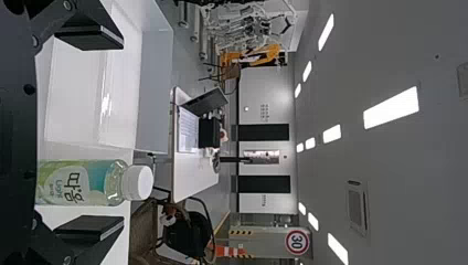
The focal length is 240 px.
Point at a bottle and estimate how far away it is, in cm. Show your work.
Location: (82, 182)
Edges: (94, 160), (94, 204)
Apparent span = 204 - 160 = 44 px
Physical span ≈ 5.0 cm
Depth = focal length × physical span / apparent span = 240 × 5.0 / 44 = 27.3 cm
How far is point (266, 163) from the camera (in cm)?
742.6
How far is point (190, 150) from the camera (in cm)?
143.1
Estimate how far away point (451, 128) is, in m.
1.986
